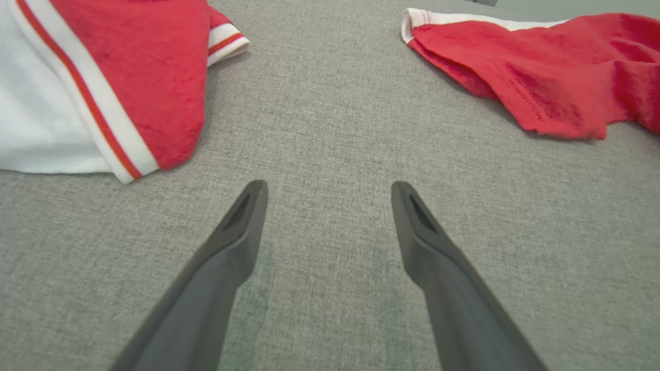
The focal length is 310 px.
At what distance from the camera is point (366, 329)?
0.381ft

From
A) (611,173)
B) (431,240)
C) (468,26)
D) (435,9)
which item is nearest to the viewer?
(431,240)

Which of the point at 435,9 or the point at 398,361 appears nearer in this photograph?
the point at 398,361

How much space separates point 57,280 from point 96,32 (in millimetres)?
96

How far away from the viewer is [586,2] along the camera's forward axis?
0.562 m

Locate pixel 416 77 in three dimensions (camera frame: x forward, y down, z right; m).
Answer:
(0.204, -0.072, 0.057)

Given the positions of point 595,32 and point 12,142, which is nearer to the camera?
point 12,142

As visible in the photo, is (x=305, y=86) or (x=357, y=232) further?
(x=305, y=86)

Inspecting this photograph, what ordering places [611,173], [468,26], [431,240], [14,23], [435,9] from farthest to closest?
[435,9], [468,26], [611,173], [14,23], [431,240]

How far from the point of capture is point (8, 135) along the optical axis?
11.7 cm

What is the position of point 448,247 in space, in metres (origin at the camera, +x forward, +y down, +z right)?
(0.076, 0.015, 0.029)

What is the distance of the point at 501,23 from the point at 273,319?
0.296 m

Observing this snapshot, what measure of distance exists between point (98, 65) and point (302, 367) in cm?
13.8

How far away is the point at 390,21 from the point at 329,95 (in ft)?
0.391

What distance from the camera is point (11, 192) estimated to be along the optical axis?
0.402ft

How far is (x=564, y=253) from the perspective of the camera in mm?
143

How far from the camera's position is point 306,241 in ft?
0.426

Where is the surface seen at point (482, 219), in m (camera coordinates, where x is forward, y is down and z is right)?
(0.147, 0.016, 0.072)

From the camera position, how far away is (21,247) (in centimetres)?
11.2

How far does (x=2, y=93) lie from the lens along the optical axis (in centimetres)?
11.6

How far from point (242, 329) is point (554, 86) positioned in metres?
0.208

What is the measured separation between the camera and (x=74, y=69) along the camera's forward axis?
0.114 meters

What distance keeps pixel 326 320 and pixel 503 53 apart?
9.07 inches
